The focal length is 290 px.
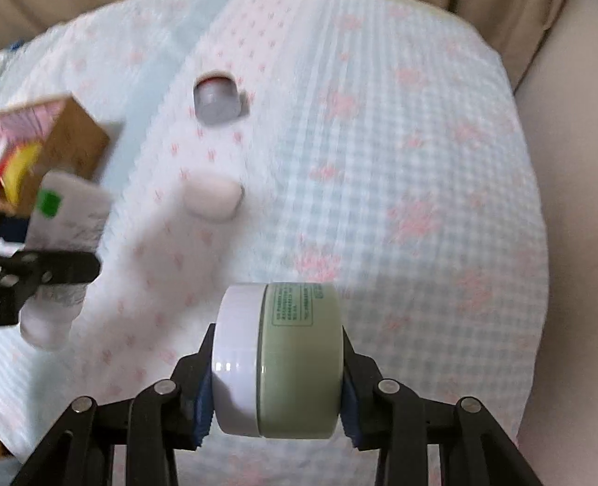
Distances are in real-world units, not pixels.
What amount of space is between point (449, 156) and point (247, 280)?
0.262 meters

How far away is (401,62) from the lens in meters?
0.334

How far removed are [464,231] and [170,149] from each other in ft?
1.106

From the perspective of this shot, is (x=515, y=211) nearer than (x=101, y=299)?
No

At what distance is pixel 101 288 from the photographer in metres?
0.249

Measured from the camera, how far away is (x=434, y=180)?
0.278 meters

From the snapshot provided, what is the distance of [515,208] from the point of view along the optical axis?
0.273 metres

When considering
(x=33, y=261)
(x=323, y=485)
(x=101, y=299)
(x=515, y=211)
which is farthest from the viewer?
(x=515, y=211)

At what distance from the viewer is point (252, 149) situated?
29.4 centimetres

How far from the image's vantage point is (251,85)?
0.322 metres

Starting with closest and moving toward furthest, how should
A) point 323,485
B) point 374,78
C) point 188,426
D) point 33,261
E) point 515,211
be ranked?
point 188,426 → point 33,261 → point 323,485 → point 515,211 → point 374,78

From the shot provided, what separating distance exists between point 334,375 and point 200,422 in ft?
0.138

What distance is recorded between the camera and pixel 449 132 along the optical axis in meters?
0.298

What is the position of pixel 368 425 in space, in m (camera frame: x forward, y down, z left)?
(0.061, 0.046, -0.019)

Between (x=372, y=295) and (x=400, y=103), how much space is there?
0.238m

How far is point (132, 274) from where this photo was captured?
0.255m

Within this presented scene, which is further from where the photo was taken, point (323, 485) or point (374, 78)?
point (374, 78)

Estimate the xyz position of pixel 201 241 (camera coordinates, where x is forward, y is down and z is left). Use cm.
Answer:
(26.4, -0.2, 9.4)

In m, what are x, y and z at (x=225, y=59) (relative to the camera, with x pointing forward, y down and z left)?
(0.340, -0.267, 0.100)

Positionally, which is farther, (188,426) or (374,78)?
(374,78)

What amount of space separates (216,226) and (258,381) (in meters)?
0.214

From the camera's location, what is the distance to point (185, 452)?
19.7 centimetres

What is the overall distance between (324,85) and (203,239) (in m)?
0.238
